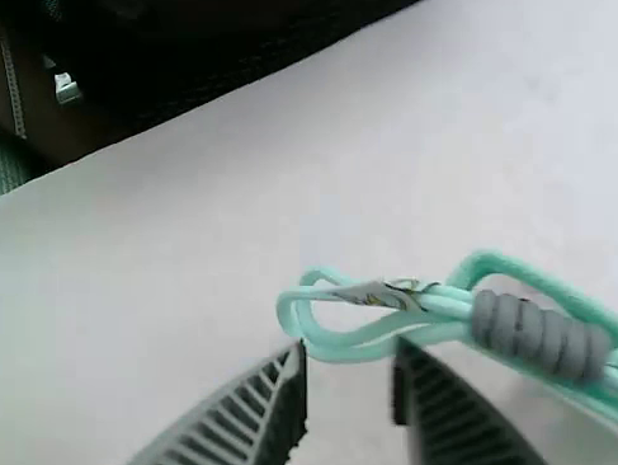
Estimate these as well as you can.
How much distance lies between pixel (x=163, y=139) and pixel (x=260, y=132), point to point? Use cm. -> Just about 8.6 cm.
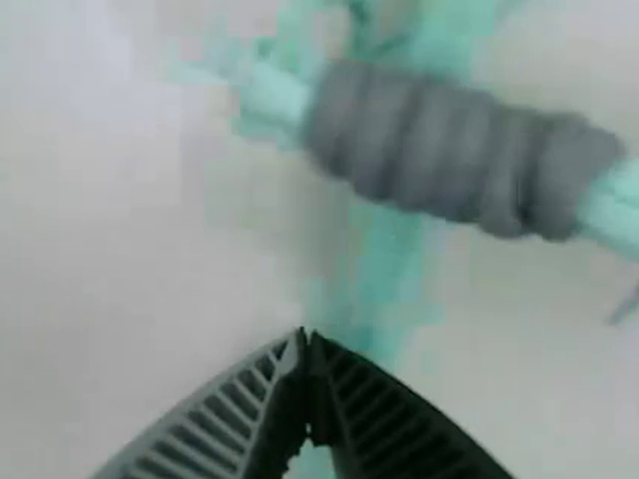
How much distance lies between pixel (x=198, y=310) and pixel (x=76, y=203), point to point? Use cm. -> Just about 3.8 cm.
